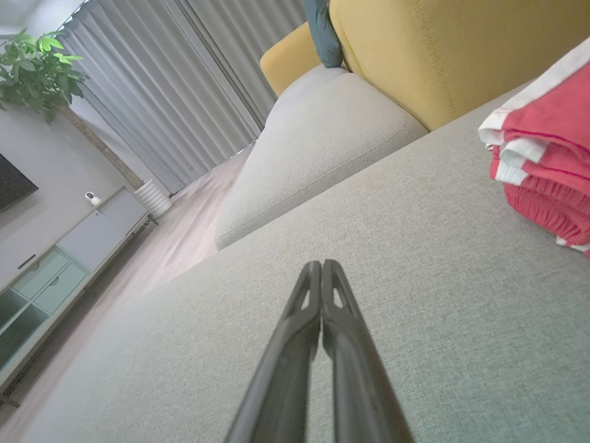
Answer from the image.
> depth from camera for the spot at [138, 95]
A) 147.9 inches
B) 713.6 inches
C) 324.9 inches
A
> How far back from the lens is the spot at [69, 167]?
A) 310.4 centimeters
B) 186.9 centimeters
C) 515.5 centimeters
A
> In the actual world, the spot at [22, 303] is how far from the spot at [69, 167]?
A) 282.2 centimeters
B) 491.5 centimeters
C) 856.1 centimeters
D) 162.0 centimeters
D
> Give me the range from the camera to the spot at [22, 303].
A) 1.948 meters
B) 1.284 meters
A
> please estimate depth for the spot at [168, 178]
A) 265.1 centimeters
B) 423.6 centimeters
B
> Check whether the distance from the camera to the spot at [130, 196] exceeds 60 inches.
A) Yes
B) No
A
